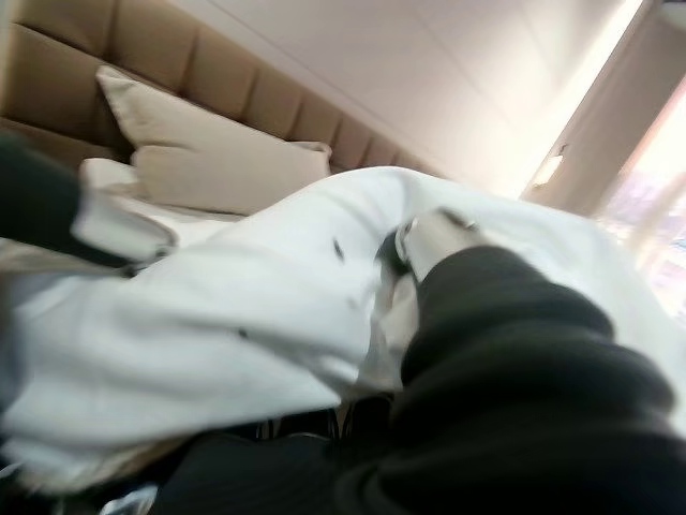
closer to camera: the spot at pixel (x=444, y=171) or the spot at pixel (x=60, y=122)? the spot at pixel (x=60, y=122)
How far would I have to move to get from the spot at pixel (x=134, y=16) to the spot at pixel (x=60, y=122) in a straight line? 33.0 cm
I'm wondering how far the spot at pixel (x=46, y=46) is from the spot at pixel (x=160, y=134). 30.6 cm
